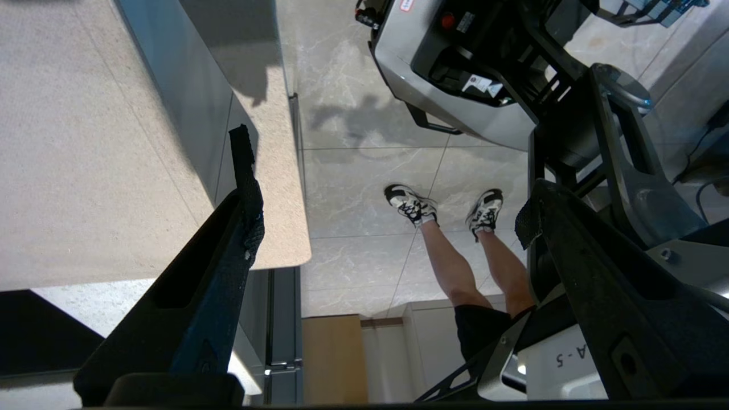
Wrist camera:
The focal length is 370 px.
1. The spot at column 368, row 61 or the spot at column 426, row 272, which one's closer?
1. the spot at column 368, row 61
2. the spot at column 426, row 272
1.
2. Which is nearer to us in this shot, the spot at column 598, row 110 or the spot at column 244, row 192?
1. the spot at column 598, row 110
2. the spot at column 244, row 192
2.
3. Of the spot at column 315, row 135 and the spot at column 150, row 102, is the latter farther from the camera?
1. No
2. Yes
1.
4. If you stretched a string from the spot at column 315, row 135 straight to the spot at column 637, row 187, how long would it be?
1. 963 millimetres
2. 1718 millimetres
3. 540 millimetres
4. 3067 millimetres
1.
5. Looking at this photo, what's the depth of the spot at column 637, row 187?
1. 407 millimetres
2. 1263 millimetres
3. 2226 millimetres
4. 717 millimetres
1.
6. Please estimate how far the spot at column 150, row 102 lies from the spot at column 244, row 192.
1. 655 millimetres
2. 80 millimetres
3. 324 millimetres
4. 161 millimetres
2.
